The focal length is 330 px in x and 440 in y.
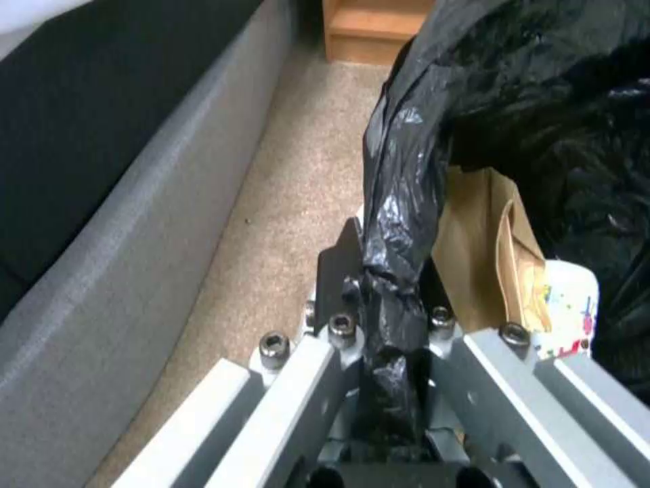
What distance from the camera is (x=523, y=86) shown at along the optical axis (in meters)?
0.123

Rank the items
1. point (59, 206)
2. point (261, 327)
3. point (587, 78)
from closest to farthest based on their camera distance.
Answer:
point (587, 78), point (59, 206), point (261, 327)

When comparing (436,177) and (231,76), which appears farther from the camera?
(231,76)

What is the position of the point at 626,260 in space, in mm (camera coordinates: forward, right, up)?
(179, 165, -5)

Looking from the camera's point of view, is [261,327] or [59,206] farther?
[261,327]

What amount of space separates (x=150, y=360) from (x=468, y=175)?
402 mm

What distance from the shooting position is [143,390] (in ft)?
1.346

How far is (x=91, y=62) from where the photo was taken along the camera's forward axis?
0.302 m

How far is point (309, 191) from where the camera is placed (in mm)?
581

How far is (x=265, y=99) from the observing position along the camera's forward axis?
2.199ft

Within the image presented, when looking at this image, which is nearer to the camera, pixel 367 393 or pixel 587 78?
pixel 367 393

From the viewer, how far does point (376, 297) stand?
9.7 centimetres

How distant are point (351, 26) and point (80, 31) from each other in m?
0.591

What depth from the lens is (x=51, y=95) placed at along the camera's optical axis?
10.89 inches

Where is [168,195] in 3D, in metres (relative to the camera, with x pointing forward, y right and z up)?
(0.398, -0.187, 0.047)

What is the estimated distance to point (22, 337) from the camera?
0.928ft

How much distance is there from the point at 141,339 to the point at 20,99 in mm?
215

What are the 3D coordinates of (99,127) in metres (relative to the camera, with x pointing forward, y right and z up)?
(0.327, -0.224, 0.090)

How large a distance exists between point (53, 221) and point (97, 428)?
0.570ft

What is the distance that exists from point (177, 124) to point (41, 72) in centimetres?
16.3

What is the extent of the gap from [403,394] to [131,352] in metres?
0.383

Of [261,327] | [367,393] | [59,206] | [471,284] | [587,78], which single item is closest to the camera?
[367,393]

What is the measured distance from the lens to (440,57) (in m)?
0.106
